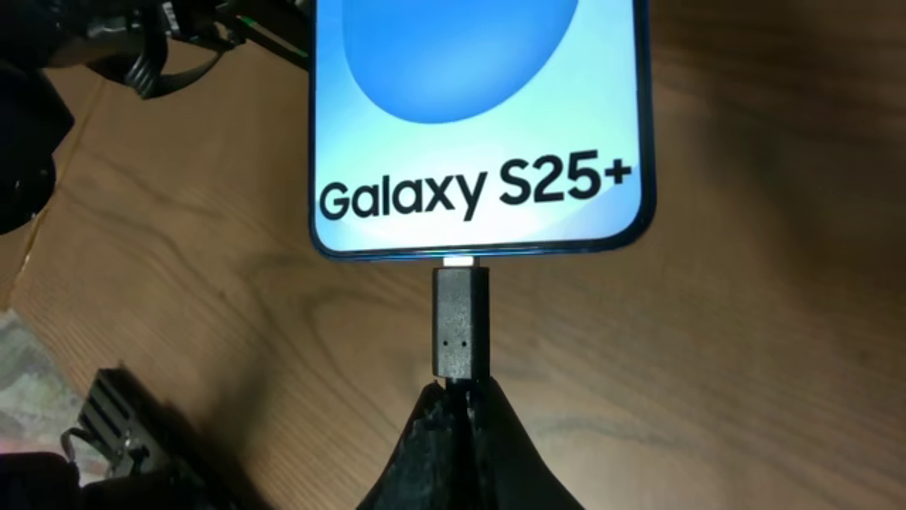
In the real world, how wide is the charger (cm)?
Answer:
1.1 cm
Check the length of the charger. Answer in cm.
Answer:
2.2 cm
